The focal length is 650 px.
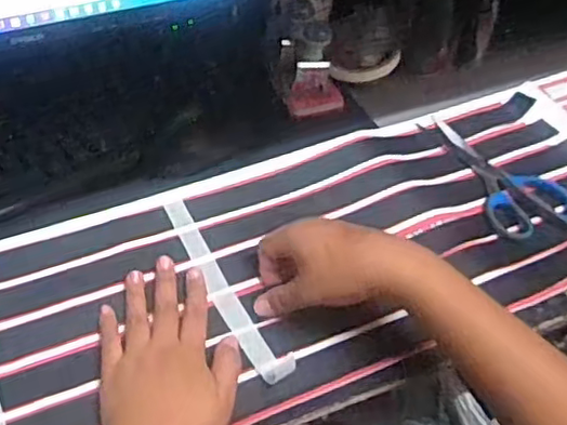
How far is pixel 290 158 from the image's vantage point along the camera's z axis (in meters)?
0.647

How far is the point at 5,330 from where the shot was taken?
1.547ft

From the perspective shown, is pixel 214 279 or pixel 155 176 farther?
pixel 155 176

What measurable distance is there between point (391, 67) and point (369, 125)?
0.062 meters

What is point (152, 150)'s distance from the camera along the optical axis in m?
0.593

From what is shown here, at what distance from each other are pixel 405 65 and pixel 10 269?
1.429 ft

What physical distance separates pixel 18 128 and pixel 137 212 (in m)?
0.130

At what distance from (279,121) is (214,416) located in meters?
0.318

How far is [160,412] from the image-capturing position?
1.370ft

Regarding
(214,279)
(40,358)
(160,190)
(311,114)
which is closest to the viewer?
(40,358)

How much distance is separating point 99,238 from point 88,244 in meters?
0.011

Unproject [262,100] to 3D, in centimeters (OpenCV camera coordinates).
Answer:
(-2.3, -11.2, 65.1)

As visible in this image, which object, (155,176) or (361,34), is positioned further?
(361,34)

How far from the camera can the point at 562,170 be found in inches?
27.30

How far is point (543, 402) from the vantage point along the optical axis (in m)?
0.422

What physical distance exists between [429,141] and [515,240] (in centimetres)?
13.3

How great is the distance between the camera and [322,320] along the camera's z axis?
522 mm

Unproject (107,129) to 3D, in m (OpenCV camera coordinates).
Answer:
(-0.160, -0.076, 0.575)

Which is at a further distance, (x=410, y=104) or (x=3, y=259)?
(x=410, y=104)

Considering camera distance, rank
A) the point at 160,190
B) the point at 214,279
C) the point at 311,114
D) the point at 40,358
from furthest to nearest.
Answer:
the point at 311,114 → the point at 160,190 → the point at 214,279 → the point at 40,358

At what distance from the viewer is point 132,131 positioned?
1.924 ft

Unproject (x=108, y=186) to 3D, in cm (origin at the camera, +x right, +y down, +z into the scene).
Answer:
(-15.9, -2.3, 57.4)

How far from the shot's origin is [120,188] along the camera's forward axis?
1.895 ft
